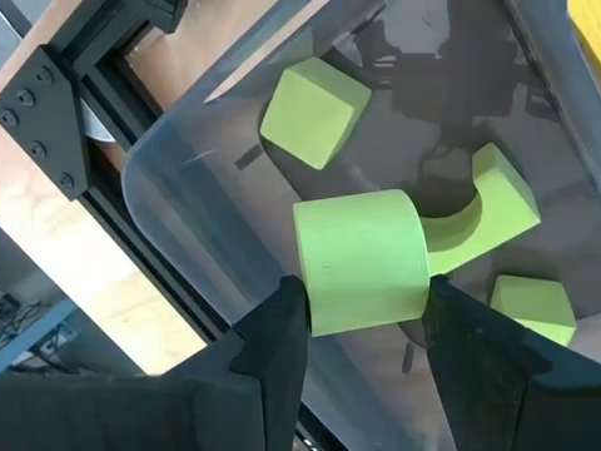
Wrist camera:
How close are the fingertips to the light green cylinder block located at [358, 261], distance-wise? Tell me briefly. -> It's 19 millimeters.
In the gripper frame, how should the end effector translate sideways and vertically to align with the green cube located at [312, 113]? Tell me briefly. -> Move the gripper 15 millimeters left and 44 millimeters up.
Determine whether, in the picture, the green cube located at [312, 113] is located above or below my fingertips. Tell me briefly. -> In the picture, the green cube located at [312, 113] is above the fingertips.
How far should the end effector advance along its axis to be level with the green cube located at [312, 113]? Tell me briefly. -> Estimated 59 millimeters.
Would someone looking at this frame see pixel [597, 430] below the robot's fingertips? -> Yes.
